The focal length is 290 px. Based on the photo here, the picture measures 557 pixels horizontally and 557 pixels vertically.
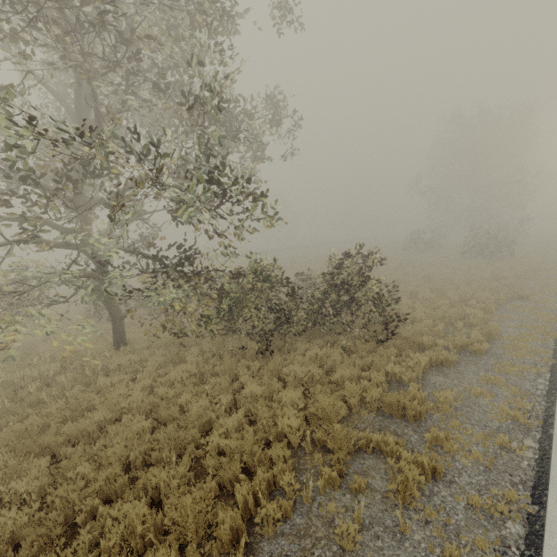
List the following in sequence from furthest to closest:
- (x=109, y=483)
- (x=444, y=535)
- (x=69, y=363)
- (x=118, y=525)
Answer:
(x=69, y=363)
(x=109, y=483)
(x=118, y=525)
(x=444, y=535)

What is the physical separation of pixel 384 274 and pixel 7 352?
2212 cm

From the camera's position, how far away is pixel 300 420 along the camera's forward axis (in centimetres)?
700

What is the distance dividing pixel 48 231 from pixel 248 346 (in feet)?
22.3

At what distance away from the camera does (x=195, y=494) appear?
489 cm

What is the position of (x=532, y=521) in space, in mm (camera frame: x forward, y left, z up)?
(4258, -3755, -3598)

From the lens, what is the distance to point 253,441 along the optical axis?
600cm

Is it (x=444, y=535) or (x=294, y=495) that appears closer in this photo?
(x=444, y=535)

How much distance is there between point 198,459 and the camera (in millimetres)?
6150

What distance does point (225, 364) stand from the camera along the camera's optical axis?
9.11 m

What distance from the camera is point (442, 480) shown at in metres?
5.07

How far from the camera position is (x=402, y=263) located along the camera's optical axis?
28983 mm

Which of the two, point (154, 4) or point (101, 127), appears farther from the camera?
point (101, 127)

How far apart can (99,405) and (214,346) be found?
4.44 metres

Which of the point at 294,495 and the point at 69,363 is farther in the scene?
the point at 69,363

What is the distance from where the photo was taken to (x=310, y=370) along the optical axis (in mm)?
8548

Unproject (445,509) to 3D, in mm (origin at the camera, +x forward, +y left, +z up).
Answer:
(4582, -2656, -3679)

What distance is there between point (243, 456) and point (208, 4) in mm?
9956

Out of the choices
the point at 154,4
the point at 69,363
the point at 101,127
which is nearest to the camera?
the point at 154,4

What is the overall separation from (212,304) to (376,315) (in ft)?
18.7

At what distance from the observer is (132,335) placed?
42.2 feet

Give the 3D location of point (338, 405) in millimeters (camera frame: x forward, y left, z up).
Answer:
(6516, -1360, -2882)
